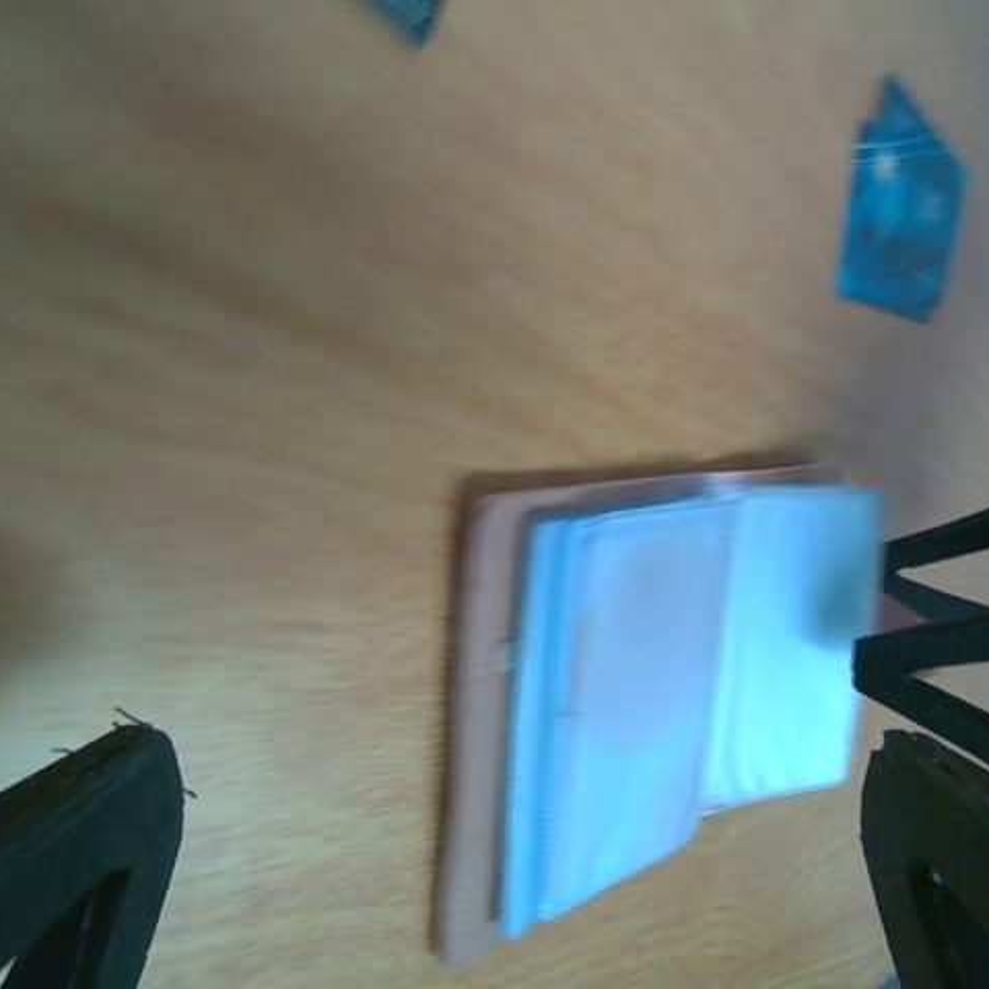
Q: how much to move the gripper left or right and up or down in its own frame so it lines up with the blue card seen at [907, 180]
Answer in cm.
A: It's 13.1 centimeters right and 4.7 centimeters up in the gripper's frame.
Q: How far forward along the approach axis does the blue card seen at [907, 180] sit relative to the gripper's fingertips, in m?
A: Close to 0.225 meters.
